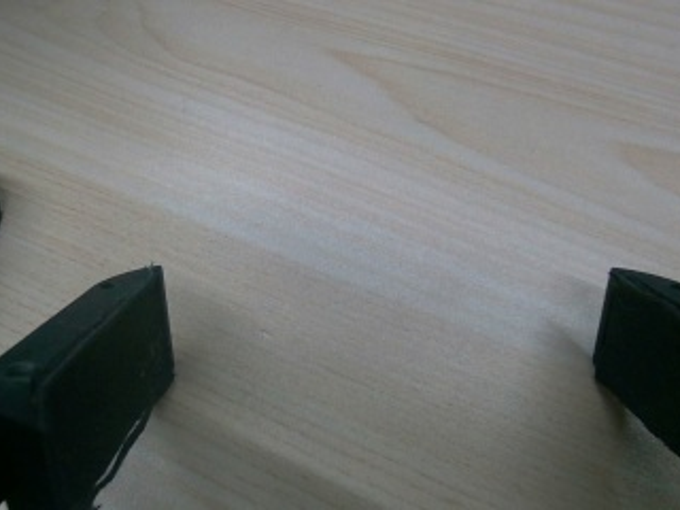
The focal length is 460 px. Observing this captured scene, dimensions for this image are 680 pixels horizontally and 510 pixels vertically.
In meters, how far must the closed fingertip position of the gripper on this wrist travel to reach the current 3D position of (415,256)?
0.011

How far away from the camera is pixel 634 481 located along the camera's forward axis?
3.49 inches

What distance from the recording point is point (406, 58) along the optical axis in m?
0.143

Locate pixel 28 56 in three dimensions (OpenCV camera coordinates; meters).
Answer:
(-0.098, -0.062, 0.144)

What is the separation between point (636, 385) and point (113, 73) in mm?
155

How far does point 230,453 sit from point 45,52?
13.7cm

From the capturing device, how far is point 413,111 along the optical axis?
0.435 ft

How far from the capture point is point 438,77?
5.47 inches

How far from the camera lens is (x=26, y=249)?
11.2 cm

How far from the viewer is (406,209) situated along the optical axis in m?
0.117

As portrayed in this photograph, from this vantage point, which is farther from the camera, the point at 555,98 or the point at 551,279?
the point at 555,98

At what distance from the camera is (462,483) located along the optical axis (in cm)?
8.9

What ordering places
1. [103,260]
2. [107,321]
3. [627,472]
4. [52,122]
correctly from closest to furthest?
[107,321] → [627,472] → [103,260] → [52,122]

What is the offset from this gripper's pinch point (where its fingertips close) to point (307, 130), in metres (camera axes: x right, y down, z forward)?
(-0.018, -0.041, 0.017)

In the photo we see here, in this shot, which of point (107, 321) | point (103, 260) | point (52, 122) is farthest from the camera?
point (52, 122)

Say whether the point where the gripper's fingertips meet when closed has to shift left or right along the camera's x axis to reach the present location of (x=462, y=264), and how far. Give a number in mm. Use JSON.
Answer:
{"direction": "right", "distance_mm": 20}

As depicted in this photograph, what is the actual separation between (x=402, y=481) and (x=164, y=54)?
13.7 centimetres

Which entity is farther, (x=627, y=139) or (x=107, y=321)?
(x=627, y=139)

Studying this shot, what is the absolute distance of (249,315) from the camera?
10.4 centimetres

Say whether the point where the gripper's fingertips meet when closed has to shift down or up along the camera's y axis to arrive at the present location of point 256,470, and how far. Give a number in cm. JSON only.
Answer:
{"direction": "down", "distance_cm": 3.6}

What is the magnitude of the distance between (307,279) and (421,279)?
27mm

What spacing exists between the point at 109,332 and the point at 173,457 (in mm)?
41

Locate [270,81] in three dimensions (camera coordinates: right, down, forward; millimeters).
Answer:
(-21, -52, 138)

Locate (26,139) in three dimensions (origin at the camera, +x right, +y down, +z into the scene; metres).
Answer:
(-0.088, -0.032, 0.128)

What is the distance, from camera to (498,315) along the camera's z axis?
0.342 feet

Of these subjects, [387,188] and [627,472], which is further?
[387,188]
